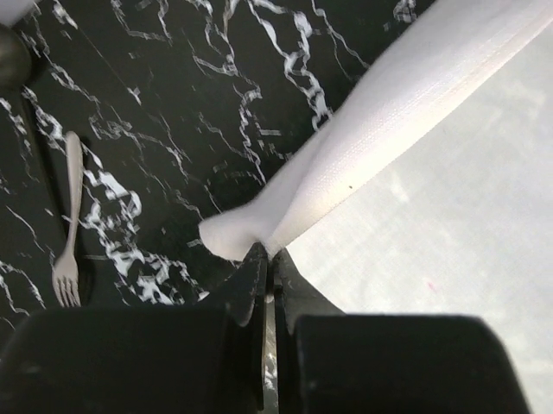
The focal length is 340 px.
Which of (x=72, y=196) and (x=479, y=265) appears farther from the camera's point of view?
(x=72, y=196)

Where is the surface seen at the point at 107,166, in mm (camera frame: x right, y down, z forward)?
(-154, -39, 302)

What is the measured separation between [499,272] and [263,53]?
0.269 m

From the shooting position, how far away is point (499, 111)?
0.272 metres

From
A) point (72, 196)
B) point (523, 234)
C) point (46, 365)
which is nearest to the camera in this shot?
point (46, 365)

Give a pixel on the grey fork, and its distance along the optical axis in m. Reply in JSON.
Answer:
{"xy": [74, 202], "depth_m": 0.304}

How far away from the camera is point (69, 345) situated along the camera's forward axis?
3.2 centimetres

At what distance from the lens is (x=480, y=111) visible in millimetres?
273

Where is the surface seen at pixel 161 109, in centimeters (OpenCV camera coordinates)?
(-10.4, -9.0, 29.8)

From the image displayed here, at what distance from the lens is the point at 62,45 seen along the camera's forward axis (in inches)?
12.05

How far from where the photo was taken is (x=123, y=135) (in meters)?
0.301

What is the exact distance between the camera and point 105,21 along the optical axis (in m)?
0.303

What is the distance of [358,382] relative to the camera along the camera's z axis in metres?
0.030

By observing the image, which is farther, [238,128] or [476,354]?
[238,128]

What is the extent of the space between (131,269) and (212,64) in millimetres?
196

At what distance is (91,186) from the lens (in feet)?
0.997

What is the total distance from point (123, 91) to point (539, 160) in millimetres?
358

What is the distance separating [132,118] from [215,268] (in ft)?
0.504
